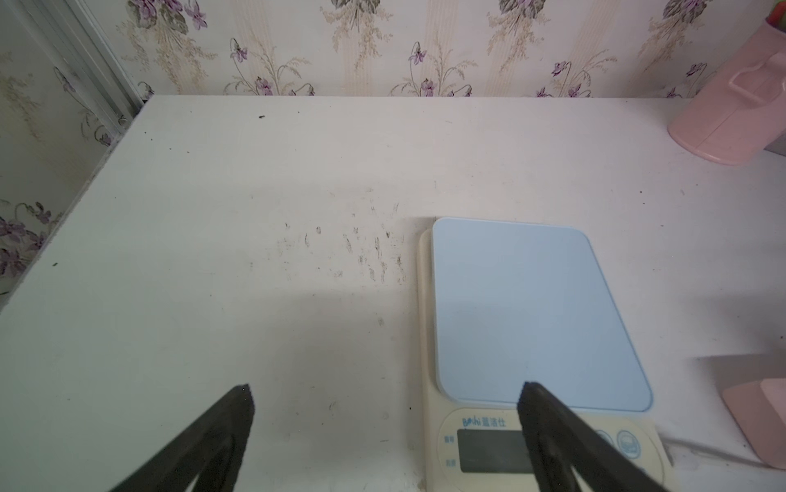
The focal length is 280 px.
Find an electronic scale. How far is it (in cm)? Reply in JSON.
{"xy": [506, 277], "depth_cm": 19.6}
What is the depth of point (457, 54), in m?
0.384
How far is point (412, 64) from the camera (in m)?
0.388
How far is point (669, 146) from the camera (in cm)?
35.2
